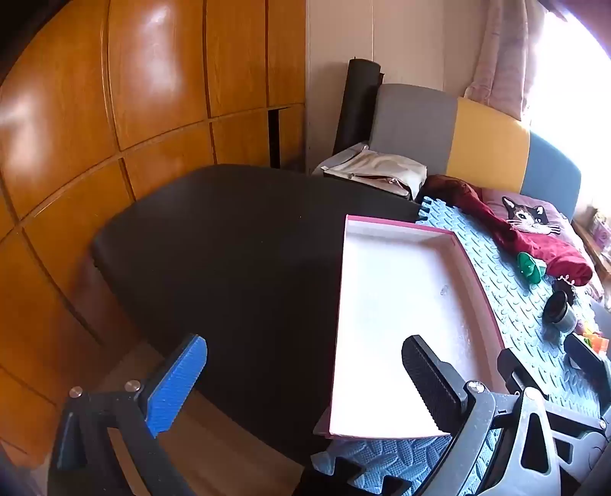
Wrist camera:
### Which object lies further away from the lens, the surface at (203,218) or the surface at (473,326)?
The surface at (203,218).

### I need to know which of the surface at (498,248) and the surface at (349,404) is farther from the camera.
The surface at (498,248).

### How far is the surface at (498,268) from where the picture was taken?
310 millimeters.

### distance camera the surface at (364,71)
844 millimeters.

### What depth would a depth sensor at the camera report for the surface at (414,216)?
436 millimeters.

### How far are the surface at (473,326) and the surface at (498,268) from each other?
175 millimeters.

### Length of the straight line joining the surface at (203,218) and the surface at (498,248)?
623 millimeters.

